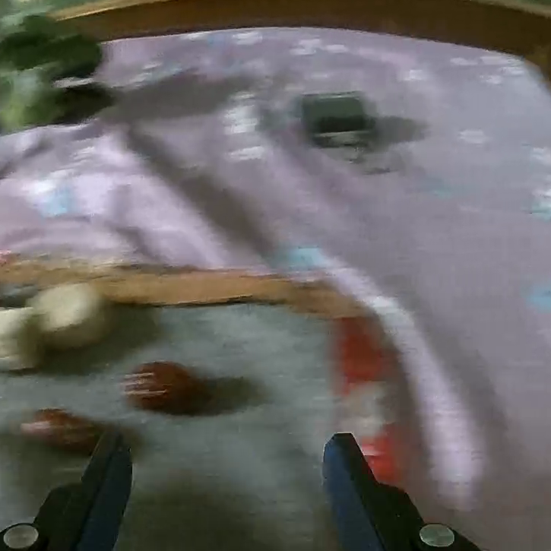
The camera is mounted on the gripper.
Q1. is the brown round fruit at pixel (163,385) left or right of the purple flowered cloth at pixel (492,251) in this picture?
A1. Left.

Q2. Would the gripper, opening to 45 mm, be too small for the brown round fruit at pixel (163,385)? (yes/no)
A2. No.

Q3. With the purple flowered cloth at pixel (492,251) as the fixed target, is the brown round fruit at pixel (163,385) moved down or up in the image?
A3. Up.

